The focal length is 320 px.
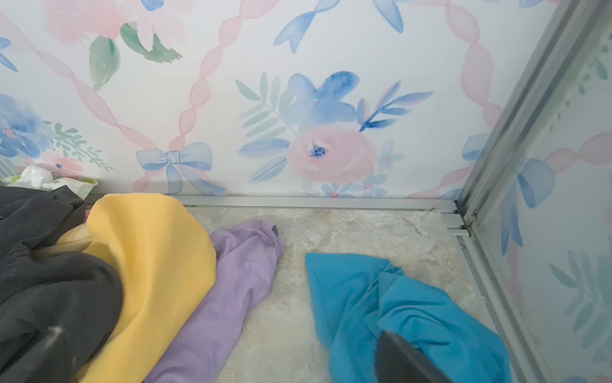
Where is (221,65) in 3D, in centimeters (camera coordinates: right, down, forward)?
(-11.9, -16.6, 43.5)

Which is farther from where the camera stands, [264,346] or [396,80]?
[396,80]

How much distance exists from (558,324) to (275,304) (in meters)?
0.343

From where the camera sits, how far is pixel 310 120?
1.683 ft

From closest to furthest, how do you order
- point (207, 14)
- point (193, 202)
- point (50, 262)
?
point (50, 262)
point (207, 14)
point (193, 202)

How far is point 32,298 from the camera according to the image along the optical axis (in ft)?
0.923

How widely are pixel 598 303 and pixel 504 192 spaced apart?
0.174m

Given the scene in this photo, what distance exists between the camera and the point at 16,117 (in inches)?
17.83

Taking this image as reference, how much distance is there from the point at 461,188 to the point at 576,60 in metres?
0.236

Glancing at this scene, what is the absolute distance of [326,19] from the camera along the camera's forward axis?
40.8 centimetres

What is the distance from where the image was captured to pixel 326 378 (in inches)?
16.91

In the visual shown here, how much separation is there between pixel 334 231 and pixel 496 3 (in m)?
0.342

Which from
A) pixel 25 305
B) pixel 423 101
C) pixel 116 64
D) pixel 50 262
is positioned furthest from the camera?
pixel 423 101

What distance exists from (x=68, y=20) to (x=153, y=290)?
1.168 ft

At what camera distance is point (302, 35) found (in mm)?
419

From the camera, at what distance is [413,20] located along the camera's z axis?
42.3 centimetres

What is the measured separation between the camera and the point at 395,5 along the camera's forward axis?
1.338 ft

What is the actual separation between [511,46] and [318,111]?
0.775 feet

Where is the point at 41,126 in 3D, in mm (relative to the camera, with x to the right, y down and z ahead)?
(-461, -105, 472)

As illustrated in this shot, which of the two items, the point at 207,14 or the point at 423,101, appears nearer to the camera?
the point at 207,14

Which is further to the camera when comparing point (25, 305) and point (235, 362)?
point (235, 362)

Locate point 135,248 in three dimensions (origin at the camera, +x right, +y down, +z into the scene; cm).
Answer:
(-20.5, 6.6, 36.1)

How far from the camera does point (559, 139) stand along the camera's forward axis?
0.485 metres
